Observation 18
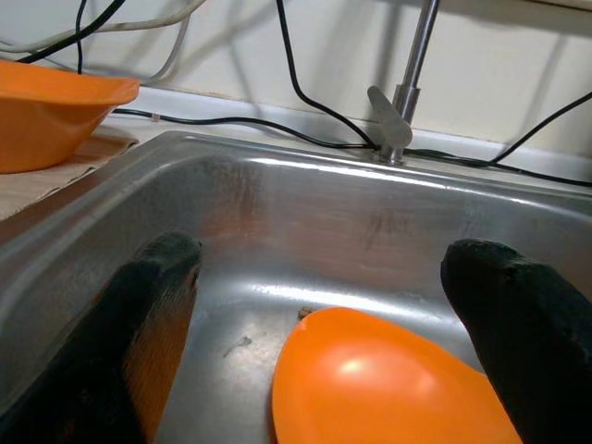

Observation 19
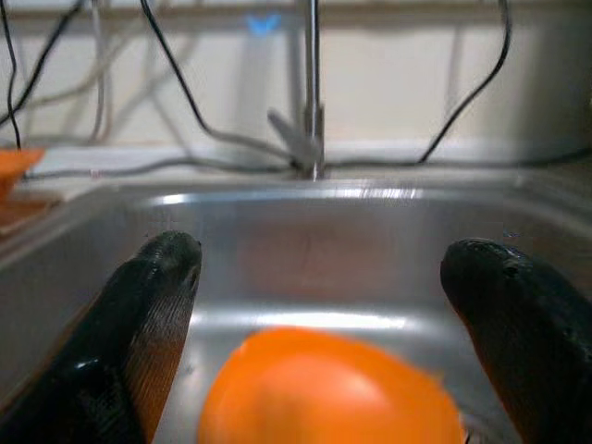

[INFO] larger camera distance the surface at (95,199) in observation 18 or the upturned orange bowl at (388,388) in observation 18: The upturned orange bowl at (388,388) in observation 18
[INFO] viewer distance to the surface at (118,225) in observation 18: 9.9 inches
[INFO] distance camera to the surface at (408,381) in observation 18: 14.3 inches
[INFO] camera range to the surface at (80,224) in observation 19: 13.9 inches
